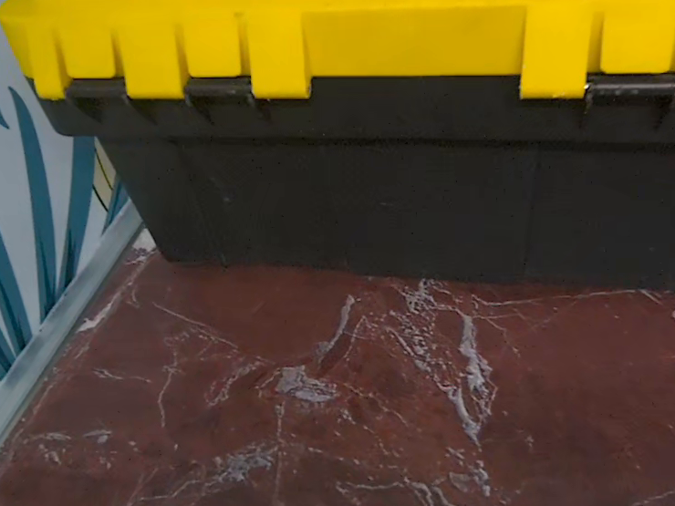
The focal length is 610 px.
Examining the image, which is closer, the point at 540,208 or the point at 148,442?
the point at 540,208

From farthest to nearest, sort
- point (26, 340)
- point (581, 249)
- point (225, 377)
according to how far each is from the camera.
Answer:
point (26, 340) → point (225, 377) → point (581, 249)

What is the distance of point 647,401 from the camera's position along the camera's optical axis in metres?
0.27

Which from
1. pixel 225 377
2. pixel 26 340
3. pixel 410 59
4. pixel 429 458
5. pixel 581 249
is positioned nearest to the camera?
pixel 410 59

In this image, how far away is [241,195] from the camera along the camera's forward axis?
31.3 cm

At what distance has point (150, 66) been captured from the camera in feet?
0.80

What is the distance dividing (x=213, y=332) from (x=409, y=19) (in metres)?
0.19

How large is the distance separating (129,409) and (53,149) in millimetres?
198

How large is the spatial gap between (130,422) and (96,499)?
36 mm

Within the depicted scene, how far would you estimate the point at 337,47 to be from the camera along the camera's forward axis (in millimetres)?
228

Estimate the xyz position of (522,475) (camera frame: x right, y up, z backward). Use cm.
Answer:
(7.9, -8.9, -25.7)

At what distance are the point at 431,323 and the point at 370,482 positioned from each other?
86mm

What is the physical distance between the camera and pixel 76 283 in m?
0.40

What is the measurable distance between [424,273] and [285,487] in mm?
126

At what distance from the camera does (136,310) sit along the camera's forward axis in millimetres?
355

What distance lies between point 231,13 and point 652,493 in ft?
0.80

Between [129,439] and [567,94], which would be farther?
[129,439]

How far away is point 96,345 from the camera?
0.34 meters

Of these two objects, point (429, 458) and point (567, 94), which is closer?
point (567, 94)

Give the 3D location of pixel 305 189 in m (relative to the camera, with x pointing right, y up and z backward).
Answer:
(-0.015, 0.029, -0.299)

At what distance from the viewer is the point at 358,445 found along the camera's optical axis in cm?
27.8

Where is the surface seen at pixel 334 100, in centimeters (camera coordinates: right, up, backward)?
(-0.1, 5.6, -24.5)

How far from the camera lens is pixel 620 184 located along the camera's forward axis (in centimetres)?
25.3
